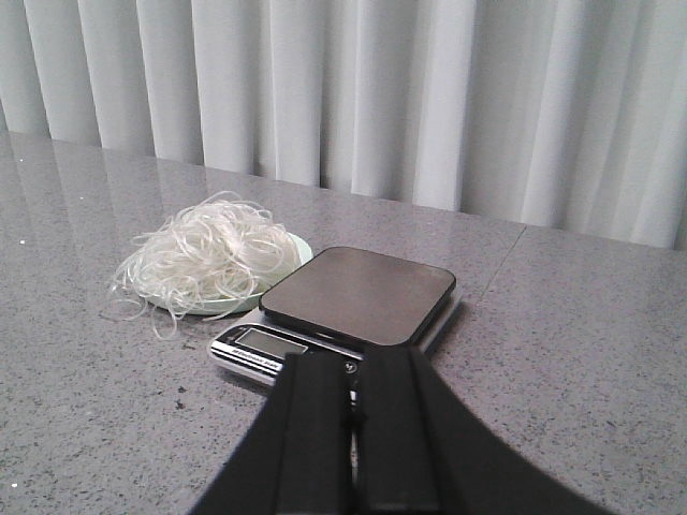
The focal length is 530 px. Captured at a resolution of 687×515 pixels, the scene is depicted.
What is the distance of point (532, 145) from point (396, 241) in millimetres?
227

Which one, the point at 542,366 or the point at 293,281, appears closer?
the point at 542,366

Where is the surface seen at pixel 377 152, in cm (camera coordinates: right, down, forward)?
(5.7, -14.2, 81.0)

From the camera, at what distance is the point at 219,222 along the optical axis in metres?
0.508

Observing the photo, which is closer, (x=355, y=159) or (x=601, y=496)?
(x=601, y=496)

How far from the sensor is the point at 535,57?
2.209 feet

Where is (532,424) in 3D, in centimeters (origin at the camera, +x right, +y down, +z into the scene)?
(13.4, 12.5, 37.1)

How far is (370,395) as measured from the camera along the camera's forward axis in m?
0.091

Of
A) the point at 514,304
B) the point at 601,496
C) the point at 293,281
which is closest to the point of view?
the point at 601,496

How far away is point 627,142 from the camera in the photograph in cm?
65.9

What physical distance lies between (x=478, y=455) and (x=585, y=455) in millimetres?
327

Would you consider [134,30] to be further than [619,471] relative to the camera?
Yes

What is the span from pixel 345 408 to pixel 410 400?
1.1 centimetres

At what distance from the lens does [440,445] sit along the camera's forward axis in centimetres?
7.4

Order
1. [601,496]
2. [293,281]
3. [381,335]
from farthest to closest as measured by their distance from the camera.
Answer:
[293,281] → [381,335] → [601,496]

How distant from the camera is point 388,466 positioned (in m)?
0.074

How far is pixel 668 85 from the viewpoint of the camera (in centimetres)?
61.2

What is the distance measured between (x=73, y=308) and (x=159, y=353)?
123mm

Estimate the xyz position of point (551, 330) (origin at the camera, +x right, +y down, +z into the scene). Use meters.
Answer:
(0.190, 0.077, 0.479)

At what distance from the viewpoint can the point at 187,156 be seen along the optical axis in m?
1.010

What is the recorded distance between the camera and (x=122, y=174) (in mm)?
909

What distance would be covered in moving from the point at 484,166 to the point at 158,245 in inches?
18.66

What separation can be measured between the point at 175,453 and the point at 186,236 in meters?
0.208
